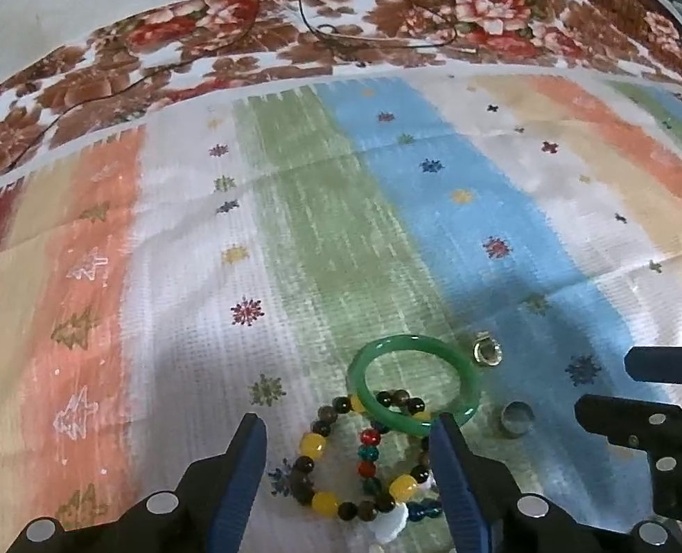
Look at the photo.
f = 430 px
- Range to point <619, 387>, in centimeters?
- Its depth is about 22.8 cm.
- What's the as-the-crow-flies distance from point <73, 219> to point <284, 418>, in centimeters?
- That's roughly 31.4 cm.
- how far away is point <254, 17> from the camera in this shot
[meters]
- Somewhere near 0.729 m.
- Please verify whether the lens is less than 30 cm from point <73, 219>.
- No.
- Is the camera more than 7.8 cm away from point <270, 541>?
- Yes.
